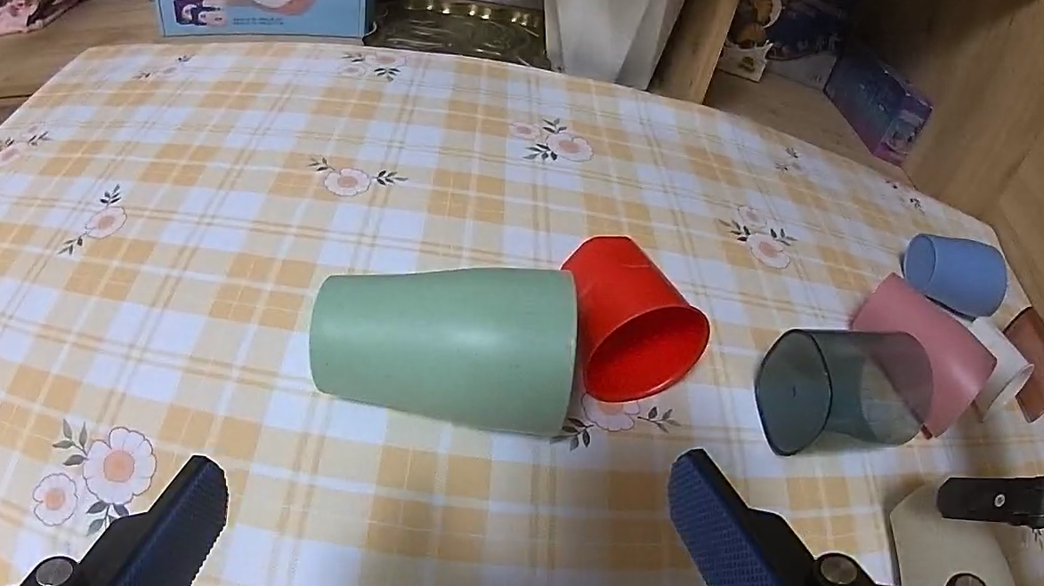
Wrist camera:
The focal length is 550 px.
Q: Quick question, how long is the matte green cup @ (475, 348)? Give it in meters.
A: 0.106 meters end to end.
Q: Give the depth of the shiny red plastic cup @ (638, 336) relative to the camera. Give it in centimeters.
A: Around 27.5 centimeters.
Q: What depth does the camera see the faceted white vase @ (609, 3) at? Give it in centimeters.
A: About 45.0 centimeters from the camera.
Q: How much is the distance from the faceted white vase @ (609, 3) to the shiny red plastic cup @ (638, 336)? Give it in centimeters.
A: Approximately 35.2 centimeters.
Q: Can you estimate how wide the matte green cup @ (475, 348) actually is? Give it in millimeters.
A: About 61 millimeters across.
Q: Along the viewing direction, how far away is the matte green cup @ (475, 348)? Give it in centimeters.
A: Estimated at 20.7 centimeters.
